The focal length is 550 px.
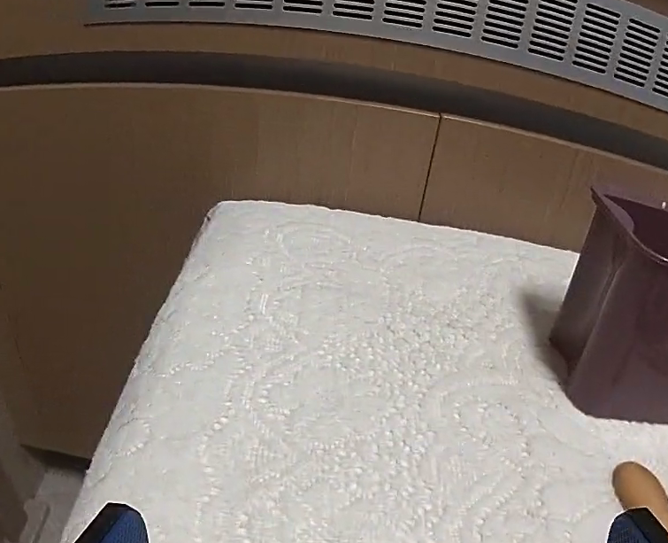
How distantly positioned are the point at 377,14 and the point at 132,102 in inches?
8.37

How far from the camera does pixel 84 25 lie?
0.393m

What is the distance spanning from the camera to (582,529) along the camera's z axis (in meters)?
0.210

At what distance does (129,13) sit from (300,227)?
231mm

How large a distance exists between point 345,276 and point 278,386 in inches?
4.55

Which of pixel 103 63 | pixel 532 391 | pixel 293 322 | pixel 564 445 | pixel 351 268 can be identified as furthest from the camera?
pixel 103 63

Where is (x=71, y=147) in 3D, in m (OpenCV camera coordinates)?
(-0.241, -0.120, 0.452)

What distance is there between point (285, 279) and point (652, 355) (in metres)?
0.227

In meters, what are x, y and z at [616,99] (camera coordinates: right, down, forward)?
(0.226, -0.148, 0.389)

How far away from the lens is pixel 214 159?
45.2cm

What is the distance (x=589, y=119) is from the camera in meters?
0.411

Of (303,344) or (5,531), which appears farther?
(5,531)

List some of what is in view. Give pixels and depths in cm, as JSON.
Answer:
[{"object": "brown cabinet", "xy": [213, 163], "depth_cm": 45.4}, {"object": "grey vent grille", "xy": [426, 14], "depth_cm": 37.6}]

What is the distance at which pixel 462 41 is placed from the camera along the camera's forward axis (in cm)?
38.3

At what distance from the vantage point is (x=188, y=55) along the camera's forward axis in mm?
411

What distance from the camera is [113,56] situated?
41.3 cm

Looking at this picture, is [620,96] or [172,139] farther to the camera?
[172,139]

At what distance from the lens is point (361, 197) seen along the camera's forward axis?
0.460 metres
